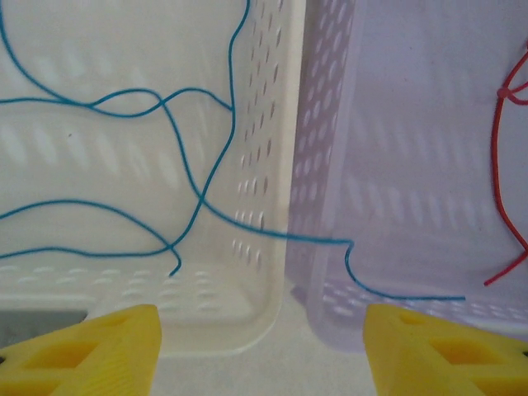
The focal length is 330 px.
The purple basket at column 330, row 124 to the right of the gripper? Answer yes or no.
yes
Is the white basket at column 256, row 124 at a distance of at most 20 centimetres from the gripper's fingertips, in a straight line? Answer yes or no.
yes
